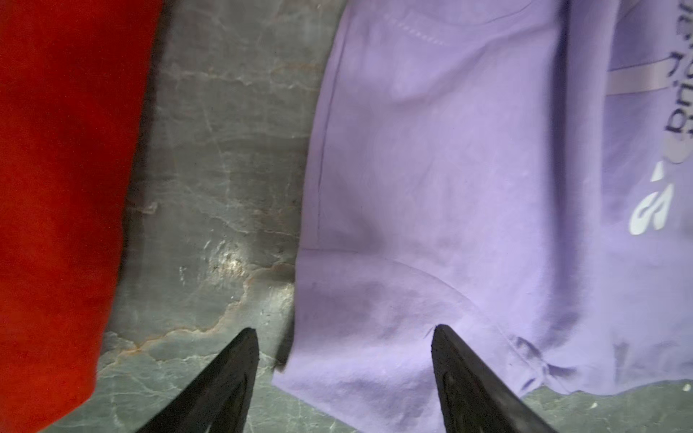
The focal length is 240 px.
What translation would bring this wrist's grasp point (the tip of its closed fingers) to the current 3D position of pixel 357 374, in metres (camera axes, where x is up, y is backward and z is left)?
(-0.041, -0.048, -0.007)

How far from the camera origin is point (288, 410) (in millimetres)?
138

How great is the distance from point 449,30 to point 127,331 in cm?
20.3

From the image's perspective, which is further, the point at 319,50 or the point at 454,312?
the point at 454,312

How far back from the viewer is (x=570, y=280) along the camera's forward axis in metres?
0.142

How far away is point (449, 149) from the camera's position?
123mm

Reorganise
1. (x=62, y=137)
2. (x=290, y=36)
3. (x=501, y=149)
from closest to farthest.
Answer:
(x=62, y=137) < (x=290, y=36) < (x=501, y=149)

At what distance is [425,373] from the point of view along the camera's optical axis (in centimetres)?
14.8

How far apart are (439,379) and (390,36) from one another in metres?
0.135

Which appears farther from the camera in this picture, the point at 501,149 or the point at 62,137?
the point at 501,149

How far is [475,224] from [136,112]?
0.536 ft

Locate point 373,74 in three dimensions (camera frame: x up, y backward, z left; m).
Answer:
(0.058, -0.113, -0.013)

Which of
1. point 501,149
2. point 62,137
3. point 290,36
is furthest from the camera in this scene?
point 501,149

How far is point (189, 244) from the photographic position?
0.114 metres

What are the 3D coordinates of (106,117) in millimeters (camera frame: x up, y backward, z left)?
(30, -86, 86)

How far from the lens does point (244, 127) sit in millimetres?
109

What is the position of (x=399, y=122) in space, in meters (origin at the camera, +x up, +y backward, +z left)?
(0.039, -0.118, -0.026)

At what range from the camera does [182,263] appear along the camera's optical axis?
0.377ft

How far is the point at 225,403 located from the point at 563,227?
0.178 meters

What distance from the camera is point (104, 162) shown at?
0.088 metres

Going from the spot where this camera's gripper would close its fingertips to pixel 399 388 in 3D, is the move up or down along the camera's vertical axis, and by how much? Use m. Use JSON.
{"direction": "down", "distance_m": 0.052}

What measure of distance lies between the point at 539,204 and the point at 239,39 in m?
0.170

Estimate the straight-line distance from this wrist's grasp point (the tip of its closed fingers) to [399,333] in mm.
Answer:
59

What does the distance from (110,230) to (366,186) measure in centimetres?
10.7

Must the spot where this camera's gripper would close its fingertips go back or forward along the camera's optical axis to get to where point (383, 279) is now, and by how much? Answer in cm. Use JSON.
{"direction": "forward", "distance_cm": 3.9}

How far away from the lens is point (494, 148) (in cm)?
12.6

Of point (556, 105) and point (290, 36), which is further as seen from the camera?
point (556, 105)
